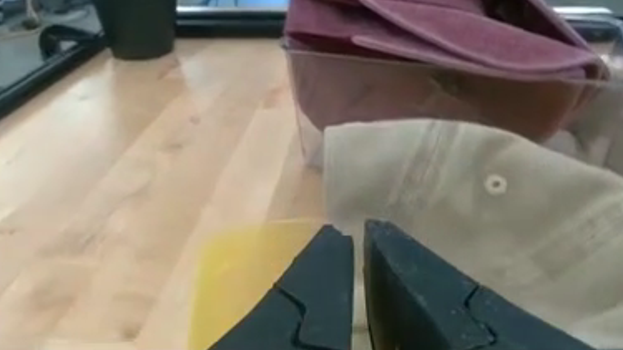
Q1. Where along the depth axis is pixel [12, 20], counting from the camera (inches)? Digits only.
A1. 166.1

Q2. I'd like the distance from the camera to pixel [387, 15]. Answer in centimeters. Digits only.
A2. 32.2

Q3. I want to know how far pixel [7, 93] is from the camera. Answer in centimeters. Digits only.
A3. 56.3

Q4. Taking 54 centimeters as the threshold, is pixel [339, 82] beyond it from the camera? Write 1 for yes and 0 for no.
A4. 0

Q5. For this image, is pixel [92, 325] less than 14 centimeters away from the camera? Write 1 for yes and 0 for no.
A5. 0

